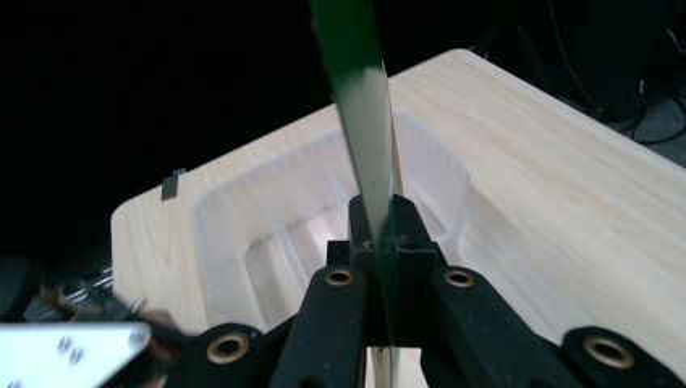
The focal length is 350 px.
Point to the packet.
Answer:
(364, 131)

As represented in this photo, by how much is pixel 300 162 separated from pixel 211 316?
18.3cm

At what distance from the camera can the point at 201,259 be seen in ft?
0.966

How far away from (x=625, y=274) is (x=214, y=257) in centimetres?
36.8

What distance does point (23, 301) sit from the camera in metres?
0.364

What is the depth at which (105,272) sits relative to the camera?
1.210 meters

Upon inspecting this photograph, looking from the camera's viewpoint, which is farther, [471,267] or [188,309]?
[188,309]

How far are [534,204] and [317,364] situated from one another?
1.249 ft

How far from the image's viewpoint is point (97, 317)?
0.204 meters

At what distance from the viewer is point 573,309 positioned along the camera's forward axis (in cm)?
29.6

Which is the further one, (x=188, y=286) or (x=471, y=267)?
(x=188, y=286)

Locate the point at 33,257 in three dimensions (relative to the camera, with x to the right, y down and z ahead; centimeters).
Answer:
(-89.6, 18.2, 101.2)

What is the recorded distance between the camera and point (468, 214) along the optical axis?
0.378m

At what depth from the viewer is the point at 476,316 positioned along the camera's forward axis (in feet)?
0.195

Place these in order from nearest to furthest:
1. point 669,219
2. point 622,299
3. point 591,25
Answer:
point 622,299 → point 669,219 → point 591,25

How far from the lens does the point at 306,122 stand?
0.539 m

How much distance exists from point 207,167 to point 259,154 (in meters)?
0.080

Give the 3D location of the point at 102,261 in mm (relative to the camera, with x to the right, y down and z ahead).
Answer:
(-795, 219, 1158)
